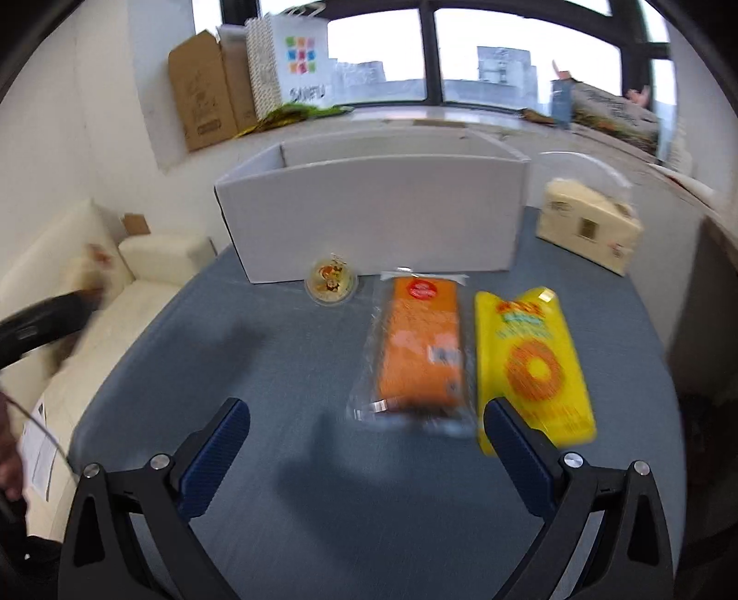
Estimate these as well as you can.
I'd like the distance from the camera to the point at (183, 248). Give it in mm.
703 mm.
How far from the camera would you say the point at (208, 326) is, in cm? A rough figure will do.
Roughly 26 cm from the viewpoint.
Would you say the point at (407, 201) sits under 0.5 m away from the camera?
Yes.
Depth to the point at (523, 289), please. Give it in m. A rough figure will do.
Maybe 0.25 m.
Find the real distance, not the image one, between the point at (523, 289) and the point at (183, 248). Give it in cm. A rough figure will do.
Looks like 85 cm.
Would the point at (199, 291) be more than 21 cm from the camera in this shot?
Yes.
